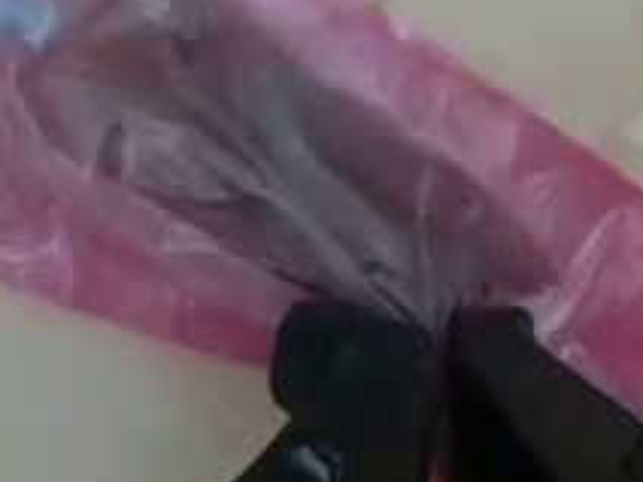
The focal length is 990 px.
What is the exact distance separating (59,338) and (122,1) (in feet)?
0.131

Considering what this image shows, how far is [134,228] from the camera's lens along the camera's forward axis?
0.114m

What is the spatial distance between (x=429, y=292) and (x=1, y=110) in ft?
0.176

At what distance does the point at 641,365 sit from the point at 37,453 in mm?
69

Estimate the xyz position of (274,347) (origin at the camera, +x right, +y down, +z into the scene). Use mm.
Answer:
(-5, 12, 111)

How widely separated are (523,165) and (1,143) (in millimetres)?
61

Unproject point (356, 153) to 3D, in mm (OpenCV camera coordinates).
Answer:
(4, -10, 116)

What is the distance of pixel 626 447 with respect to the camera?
7.2cm

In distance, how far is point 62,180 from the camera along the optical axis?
11.5 centimetres

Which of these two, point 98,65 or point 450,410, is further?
point 98,65

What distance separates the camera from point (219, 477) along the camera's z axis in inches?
4.41

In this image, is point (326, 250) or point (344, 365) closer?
point (344, 365)

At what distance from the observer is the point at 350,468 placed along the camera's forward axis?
6.9 centimetres

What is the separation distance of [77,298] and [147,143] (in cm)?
1.9

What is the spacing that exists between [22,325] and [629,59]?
0.260 feet

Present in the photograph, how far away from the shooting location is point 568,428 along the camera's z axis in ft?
0.246

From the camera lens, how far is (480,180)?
0.116 metres

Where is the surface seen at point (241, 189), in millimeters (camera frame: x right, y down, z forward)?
(-9, -6, 114)

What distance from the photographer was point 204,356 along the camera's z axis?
114 mm

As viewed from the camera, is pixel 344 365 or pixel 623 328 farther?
pixel 623 328

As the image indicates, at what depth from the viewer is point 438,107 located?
0.388ft
